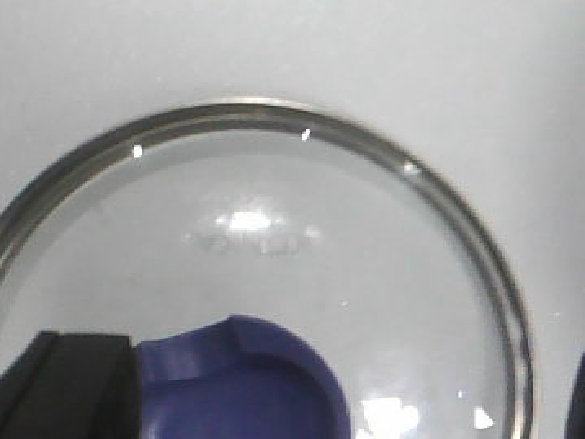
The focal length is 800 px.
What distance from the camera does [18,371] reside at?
97mm

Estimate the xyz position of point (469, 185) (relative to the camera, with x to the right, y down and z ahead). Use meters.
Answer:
(0.052, -0.010, 0.233)

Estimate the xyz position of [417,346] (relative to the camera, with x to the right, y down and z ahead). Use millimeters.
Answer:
(37, 38, 235)

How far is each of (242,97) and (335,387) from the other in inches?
3.69

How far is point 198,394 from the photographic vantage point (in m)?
0.189

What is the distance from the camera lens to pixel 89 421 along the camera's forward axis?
88 millimetres

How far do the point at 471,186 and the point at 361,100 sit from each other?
0.041m

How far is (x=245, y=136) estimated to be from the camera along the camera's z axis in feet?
0.773

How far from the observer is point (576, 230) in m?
0.232

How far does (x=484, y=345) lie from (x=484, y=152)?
0.187 feet

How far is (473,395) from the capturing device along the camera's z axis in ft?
0.768

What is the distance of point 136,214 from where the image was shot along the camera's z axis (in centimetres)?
23.8

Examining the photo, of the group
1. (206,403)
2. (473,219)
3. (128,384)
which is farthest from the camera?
(473,219)

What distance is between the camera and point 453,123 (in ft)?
0.764

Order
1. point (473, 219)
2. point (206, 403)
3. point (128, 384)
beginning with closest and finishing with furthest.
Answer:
point (128, 384) < point (206, 403) < point (473, 219)

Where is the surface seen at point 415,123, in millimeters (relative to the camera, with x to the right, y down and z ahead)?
(36, -28, 234)

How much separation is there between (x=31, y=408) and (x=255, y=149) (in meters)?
0.152

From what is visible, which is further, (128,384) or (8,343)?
(8,343)

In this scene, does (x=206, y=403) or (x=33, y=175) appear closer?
(x=206, y=403)

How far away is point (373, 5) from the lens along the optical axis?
233 millimetres

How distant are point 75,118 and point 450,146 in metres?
0.109

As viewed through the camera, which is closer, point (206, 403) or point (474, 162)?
point (206, 403)

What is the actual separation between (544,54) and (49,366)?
18.0 cm
